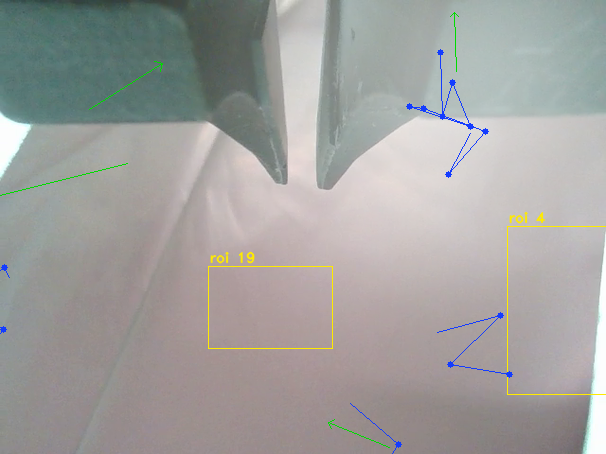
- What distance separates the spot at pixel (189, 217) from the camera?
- 286 millimetres
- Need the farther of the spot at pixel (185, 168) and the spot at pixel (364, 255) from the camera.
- The spot at pixel (185, 168)
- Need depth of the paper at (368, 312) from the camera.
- 212 millimetres
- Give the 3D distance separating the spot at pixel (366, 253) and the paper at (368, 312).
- 36 millimetres
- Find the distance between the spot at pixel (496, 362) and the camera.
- 182 millimetres
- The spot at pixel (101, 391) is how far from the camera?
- 251 millimetres
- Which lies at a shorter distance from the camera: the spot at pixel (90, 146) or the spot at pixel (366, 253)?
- The spot at pixel (366, 253)
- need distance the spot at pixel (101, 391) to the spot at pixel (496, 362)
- 248 millimetres
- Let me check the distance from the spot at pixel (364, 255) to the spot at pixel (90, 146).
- 307 millimetres
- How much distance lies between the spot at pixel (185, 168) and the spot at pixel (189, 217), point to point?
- 49 millimetres
